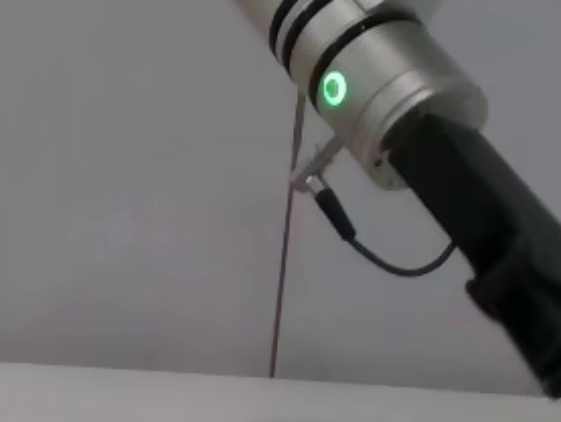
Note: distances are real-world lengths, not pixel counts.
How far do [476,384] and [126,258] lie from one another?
0.270 metres

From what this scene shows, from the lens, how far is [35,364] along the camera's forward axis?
2.843 feet

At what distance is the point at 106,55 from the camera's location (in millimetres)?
829

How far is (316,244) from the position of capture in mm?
876

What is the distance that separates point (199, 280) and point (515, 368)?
23.9 centimetres

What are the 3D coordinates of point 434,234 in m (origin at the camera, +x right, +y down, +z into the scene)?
(0.110, 0.016, 0.887)

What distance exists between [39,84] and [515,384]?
0.405m

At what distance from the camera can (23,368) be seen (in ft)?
2.690

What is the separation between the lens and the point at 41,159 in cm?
83.9

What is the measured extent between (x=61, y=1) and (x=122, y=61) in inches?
2.29

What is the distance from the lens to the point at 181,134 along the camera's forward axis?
2.780ft

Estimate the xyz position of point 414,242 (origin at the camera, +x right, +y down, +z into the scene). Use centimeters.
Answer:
(9.5, 2.2, 88.5)

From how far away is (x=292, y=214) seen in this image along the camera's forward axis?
868mm

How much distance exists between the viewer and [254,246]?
871 millimetres

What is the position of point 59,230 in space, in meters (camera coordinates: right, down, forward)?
(-0.153, 0.013, 0.851)

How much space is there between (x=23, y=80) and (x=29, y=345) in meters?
0.187

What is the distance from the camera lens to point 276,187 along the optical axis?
0.864m

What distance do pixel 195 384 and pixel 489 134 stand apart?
0.270 m
